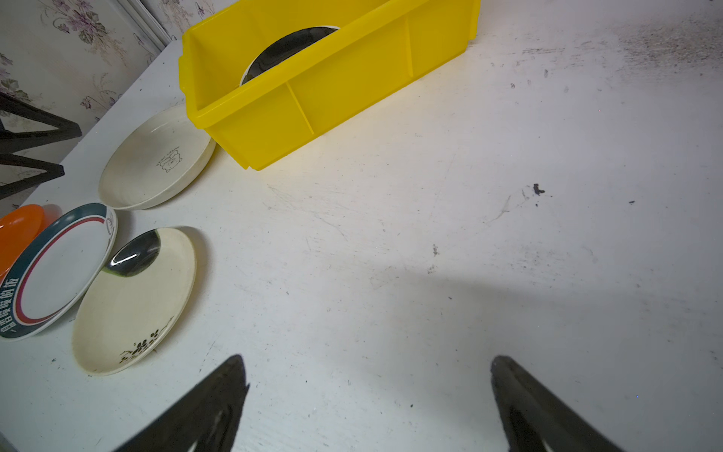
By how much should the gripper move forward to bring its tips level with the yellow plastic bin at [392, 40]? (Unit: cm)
29

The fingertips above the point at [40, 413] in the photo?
yes

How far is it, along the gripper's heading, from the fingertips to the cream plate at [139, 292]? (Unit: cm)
18

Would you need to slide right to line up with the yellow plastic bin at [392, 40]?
yes

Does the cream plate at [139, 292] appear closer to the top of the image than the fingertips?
yes

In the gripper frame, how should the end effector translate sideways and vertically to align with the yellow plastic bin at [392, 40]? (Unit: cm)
3 to the right, 13 up

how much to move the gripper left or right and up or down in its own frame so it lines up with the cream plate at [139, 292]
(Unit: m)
0.27 to the left, 0.12 down

